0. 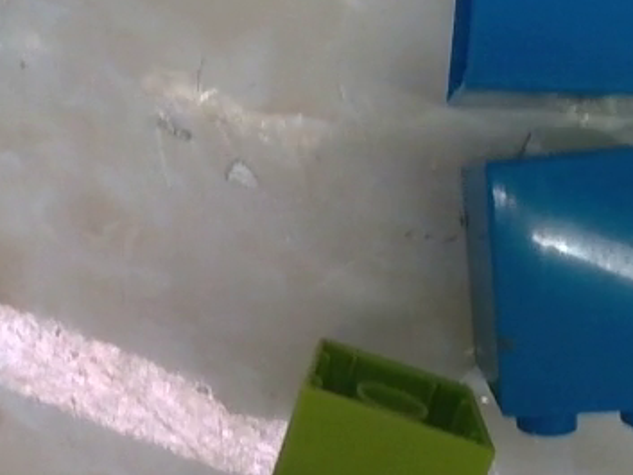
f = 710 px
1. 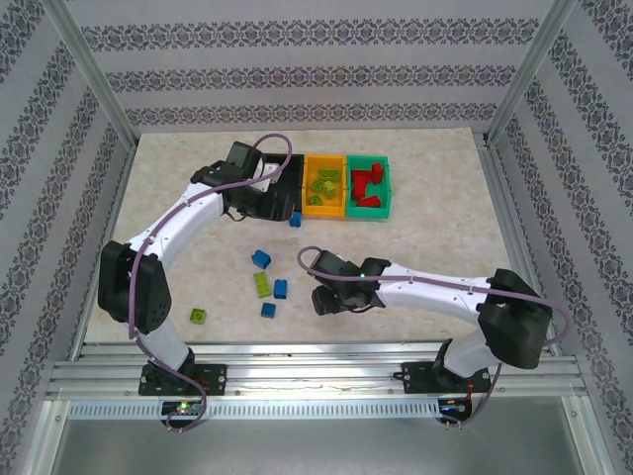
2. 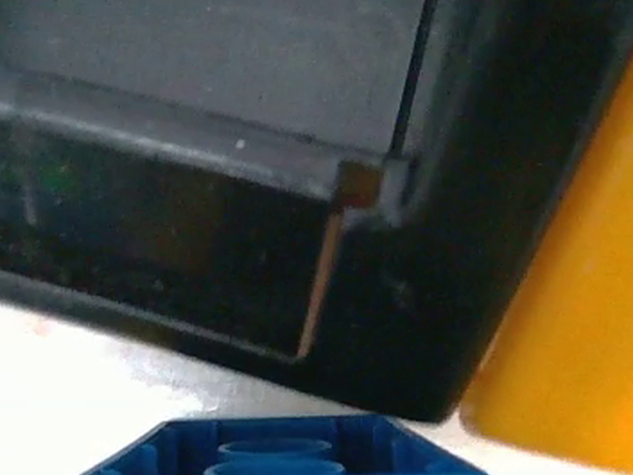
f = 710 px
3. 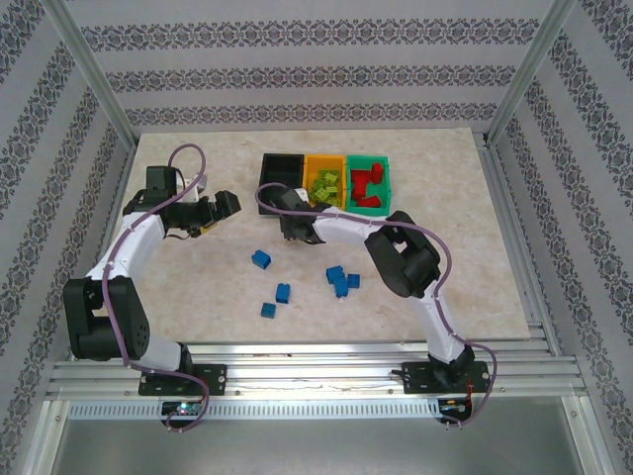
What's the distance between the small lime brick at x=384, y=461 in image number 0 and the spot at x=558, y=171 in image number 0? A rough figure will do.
Roughly 5 centimetres

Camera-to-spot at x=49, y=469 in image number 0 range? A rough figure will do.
Roughly 15 centimetres

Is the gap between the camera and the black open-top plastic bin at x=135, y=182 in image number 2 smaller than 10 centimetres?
Yes

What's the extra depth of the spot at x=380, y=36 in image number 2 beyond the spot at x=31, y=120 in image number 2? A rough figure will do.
Roughly 5 centimetres

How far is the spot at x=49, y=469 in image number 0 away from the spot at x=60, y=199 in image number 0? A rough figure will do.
Roughly 6 centimetres

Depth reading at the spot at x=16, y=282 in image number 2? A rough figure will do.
Roughly 7 centimetres

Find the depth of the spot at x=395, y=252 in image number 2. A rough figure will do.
Roughly 6 centimetres

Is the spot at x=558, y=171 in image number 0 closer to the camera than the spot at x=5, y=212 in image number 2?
No

